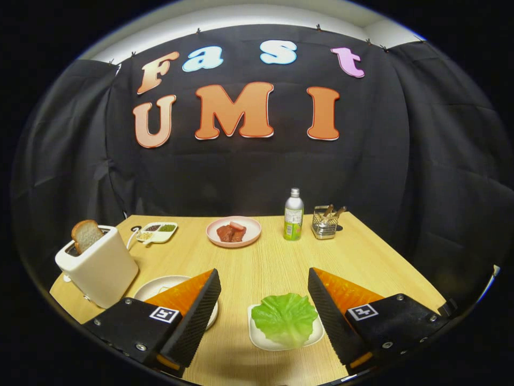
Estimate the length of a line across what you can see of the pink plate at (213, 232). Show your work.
Real size ≈ 20.7 cm
Opposite edges: (206, 231), (261, 231)
Size in pixels = 261 - 206 = 55 px
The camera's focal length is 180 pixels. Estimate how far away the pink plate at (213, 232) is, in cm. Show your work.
Distance = focal length · real size / size in pixels = 180 · 20.7 / 55 = 67.7 cm
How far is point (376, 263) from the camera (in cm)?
41.9
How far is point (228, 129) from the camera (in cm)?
74.6
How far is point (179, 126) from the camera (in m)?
0.746
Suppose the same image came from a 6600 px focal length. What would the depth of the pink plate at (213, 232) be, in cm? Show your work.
Distance = focal length · real size / size in pixels = 6600 · 20.7 / 55 = 2484.0 cm
